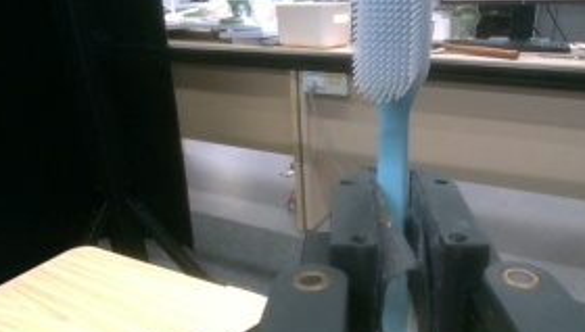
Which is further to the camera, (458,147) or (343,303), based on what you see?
(458,147)

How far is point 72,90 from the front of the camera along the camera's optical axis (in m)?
1.423

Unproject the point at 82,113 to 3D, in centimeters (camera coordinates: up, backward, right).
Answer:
(15.5, -143.9, -61.7)

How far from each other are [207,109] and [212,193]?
0.533m

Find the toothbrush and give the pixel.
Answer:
(387,136)

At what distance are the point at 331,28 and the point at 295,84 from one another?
9.12 inches

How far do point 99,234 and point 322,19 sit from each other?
101.8 cm

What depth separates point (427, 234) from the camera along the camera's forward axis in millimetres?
83

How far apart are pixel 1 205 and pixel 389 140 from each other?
4.814ft

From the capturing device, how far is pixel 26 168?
136.0 cm

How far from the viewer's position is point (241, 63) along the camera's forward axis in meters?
1.192

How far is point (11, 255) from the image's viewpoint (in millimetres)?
1361

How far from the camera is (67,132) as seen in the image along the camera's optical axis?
4.757 feet

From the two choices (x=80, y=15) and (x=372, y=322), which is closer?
(x=372, y=322)

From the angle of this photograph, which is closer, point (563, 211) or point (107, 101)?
point (107, 101)

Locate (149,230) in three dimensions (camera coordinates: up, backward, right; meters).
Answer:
(-0.207, -1.506, -0.448)

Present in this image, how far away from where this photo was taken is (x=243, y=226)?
1.951 meters

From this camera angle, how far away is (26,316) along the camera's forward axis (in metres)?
0.502
